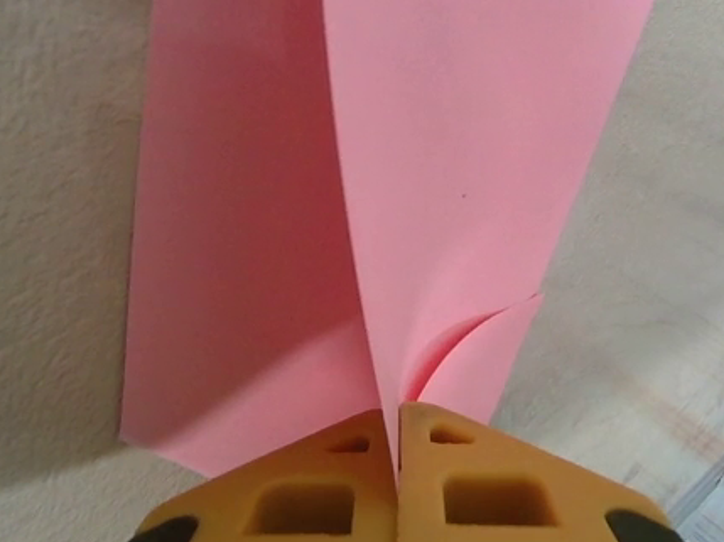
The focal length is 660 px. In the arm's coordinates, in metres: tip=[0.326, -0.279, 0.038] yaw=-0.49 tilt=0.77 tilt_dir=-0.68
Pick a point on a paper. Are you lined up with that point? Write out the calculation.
Paper: pixel (316, 287)
Spot straight below the gripper: (319, 367)
Gap right in the picture: about 0.000 m
Gap up in the picture: about 0.017 m
Picture right, in the arm's axes = (cos(yaw), sin(yaw)) = (cos(-0.49), sin(-0.49)) = (0.882, -0.471)
Picture up, in the arm's axes = (-sin(yaw), cos(yaw)) = (0.471, 0.882)
Move = gap right * picture right + gap up * picture up = 0.000 * (0.882, -0.471) + 0.017 * (0.471, 0.882) = (0.008, 0.015) m
Target = tip + move = (0.326, -0.279) + (0.008, 0.015) = (0.334, -0.264) m
Length of the move = sqrt(0.008^2 + 0.015^2) = 0.017 m
Lined up (within 0.02 m)? 0.017 < 0.02, so yes
